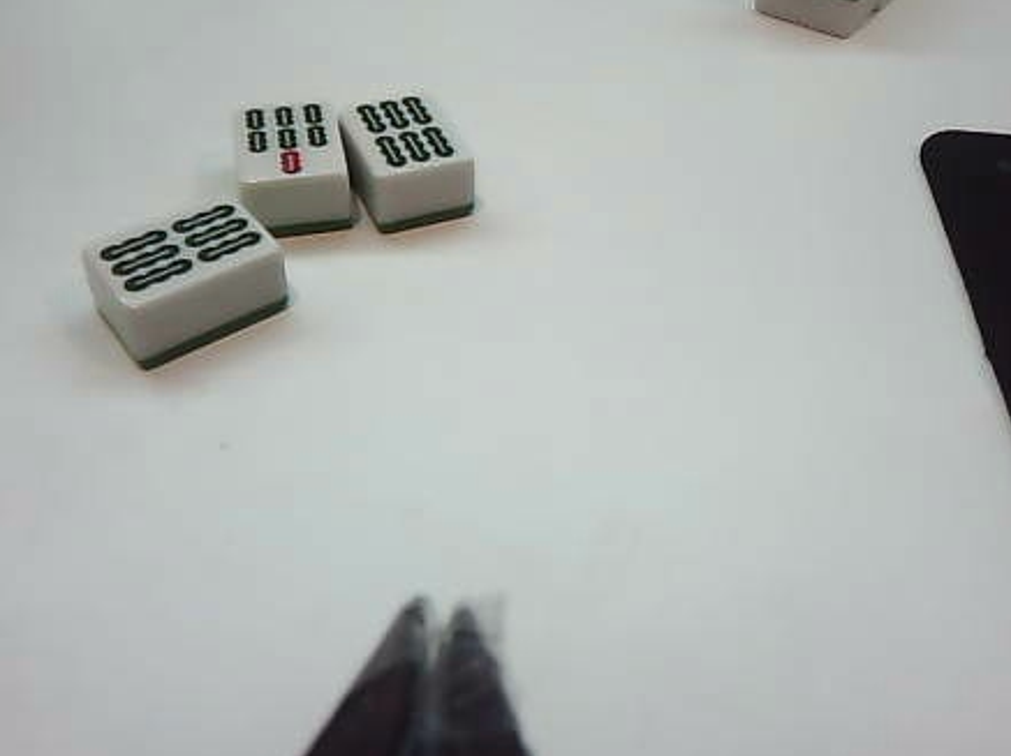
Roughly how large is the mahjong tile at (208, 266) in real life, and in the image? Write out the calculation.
Real span ≈ 4.7 cm
Edge pixels: (103, 314), (272, 238)
Apparent span = √((272 − 103)² + (314 − 238)²) = 185 px
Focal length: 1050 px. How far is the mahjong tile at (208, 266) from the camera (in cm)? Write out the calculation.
Depth = focal length × real span ÷ apparent span = 1050 × 4.7 ÷ 185 = 26.7 cm
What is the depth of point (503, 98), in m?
0.39
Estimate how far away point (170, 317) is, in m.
0.27
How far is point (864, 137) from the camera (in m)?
0.38
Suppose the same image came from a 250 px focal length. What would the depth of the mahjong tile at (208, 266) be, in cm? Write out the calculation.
Depth = focal length × real span ÷ apparent span = 250 × 4.7 ÷ 185 = 6.4 cm
